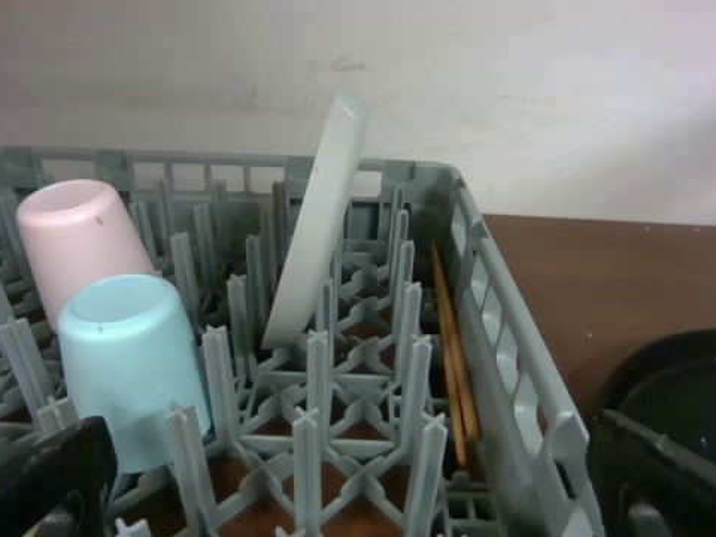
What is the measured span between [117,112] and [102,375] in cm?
46.7

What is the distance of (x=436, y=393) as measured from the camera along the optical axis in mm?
335

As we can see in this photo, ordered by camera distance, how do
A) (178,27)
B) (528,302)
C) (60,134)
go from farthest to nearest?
(60,134)
(178,27)
(528,302)

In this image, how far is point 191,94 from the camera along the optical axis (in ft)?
1.88

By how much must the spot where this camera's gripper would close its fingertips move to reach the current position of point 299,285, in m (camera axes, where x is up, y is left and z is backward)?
(0.025, 0.030, -0.166)

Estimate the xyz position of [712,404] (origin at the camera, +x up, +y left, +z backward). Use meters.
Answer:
(-0.098, -0.255, -0.346)

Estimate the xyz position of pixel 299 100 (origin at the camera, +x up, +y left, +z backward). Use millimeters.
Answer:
(198, 69, -570)

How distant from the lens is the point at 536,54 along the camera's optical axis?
0.53m

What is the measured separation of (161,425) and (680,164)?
629 mm

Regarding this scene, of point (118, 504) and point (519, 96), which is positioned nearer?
point (118, 504)

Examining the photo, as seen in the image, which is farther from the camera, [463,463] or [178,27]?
[178,27]

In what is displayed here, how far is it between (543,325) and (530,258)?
0.12m

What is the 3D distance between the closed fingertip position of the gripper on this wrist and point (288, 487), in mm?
207

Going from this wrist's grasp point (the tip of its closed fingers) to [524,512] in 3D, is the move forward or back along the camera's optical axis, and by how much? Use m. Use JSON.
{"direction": "forward", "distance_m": 0.132}

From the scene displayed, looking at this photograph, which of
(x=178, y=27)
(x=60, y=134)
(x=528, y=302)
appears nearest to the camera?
(x=528, y=302)

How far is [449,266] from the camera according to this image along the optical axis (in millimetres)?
440

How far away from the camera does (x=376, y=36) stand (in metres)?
0.53

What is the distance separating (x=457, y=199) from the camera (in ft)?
1.39

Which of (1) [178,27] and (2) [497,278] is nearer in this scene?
(2) [497,278]

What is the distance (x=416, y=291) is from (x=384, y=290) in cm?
14.8

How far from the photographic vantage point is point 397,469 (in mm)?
286

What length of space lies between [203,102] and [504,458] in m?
0.51

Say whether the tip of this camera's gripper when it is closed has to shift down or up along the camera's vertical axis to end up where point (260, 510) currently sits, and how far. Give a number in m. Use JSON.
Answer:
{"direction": "down", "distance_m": 0.099}

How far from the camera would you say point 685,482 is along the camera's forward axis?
2.71 inches

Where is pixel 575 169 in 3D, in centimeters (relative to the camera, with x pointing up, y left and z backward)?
(12.2, -26.6, -59.3)

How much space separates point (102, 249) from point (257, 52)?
346 millimetres

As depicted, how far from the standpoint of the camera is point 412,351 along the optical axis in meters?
0.25
